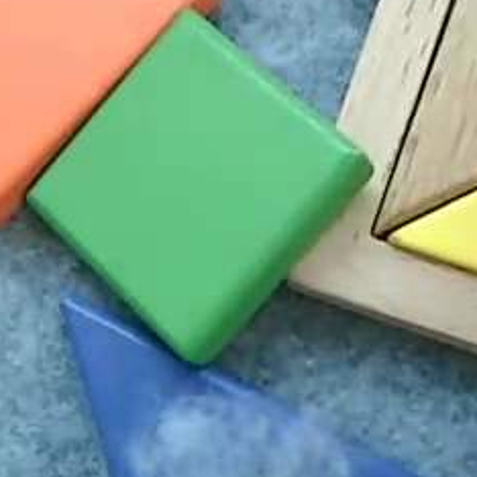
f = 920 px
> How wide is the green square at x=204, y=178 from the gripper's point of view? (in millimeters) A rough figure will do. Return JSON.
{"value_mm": 34}
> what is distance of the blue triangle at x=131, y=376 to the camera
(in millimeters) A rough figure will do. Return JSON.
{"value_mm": 124}
